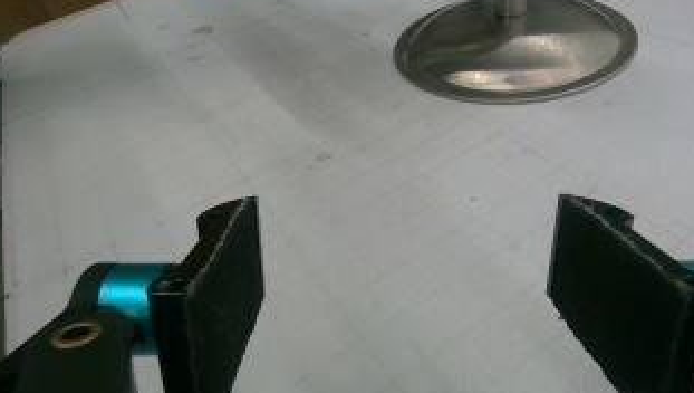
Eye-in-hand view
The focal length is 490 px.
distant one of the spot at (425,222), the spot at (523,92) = spot at (523,92)
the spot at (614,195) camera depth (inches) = 7.9
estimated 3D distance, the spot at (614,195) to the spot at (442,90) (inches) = 4.5
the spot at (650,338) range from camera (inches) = 2.8
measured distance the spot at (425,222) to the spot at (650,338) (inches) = 5.5
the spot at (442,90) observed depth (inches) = 11.0
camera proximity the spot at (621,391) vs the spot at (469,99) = spot at (621,391)
